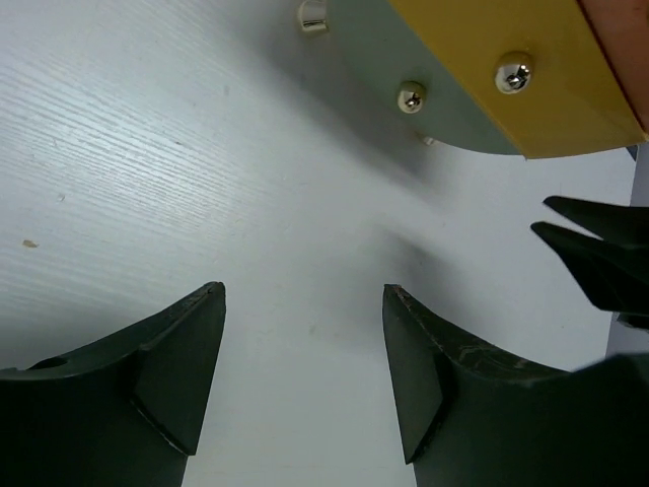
the small shiny knob at (514, 66) camera range: 23 cm
the small shiny knob at (514, 66) - width: 2 cm
